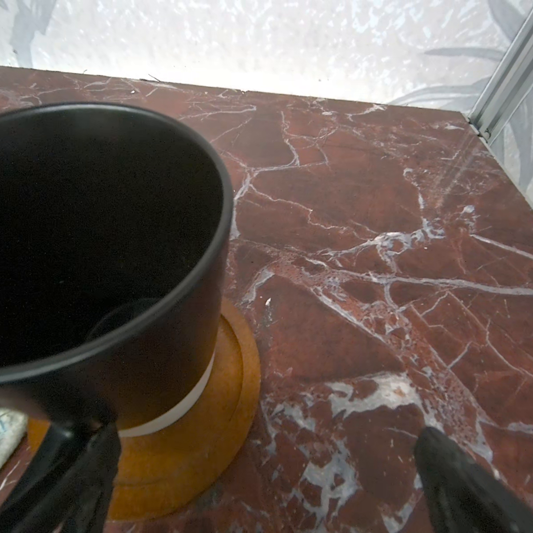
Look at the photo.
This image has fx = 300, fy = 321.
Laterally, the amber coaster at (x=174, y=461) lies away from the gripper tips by 3.7cm to the left.
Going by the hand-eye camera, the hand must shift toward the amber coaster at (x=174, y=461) down.
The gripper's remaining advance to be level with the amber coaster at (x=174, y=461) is 2.1cm.
